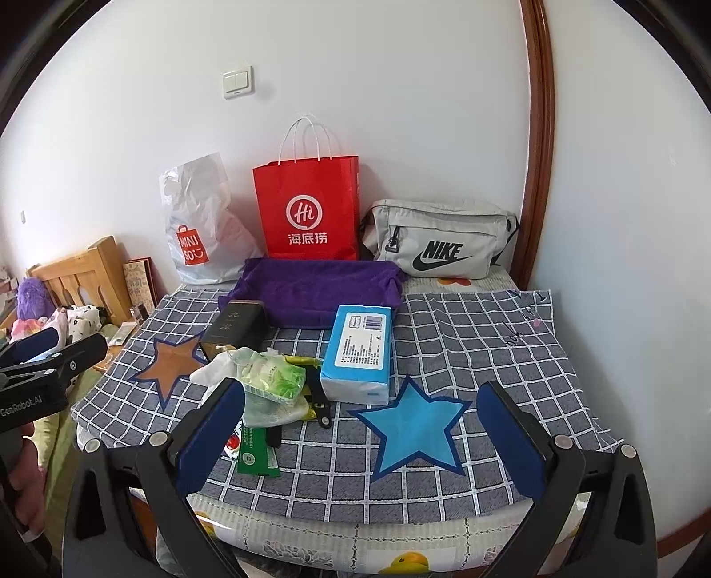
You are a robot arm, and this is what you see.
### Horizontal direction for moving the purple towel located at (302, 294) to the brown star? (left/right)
left

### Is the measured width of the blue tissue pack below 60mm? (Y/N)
N

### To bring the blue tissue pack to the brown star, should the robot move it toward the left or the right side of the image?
left

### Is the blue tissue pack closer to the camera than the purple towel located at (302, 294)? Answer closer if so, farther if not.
closer

